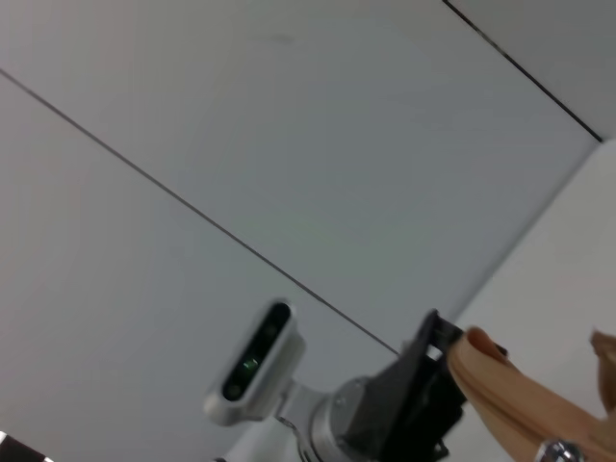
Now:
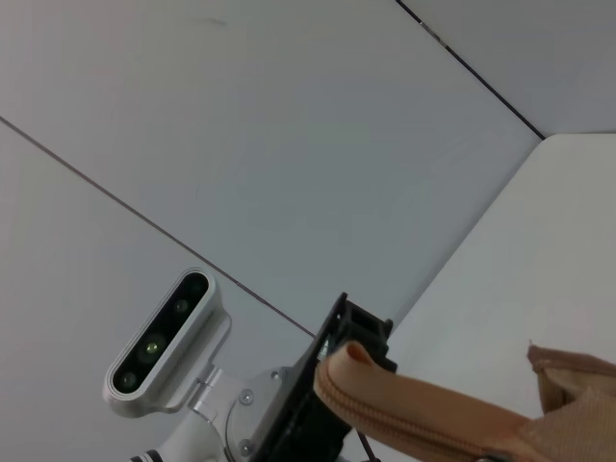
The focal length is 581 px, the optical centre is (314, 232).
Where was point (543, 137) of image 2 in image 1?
[601, 139]
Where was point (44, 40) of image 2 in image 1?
[122, 58]
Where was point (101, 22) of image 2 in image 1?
[173, 39]
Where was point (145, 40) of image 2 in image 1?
[213, 55]
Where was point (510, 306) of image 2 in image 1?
[567, 306]
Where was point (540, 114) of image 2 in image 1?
[597, 115]
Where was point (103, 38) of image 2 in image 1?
[175, 54]
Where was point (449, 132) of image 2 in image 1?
[505, 134]
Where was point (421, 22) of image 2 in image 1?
[476, 28]
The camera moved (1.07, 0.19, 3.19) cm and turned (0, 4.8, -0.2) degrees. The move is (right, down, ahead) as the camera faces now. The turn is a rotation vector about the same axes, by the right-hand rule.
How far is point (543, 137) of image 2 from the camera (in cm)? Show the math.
Match in image 1: (601, 139)
Lens distortion: small
With the camera's turn undone = (601, 139) rotated by (0, -4.8, 0.2) degrees = (543, 143)
Disparity in y = 143 - 137 = 6 px, too small to triangulate
Depth by eye ≈ 76.1 cm
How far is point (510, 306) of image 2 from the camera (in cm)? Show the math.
Match in image 1: (567, 306)
Lens distortion: small
With the camera's turn undone = (567, 306) rotated by (0, -4.8, 0.2) degrees = (511, 304)
Disparity in y = 304 - 306 = -2 px, too small to triangulate
Depth by eye ≈ 60.0 cm
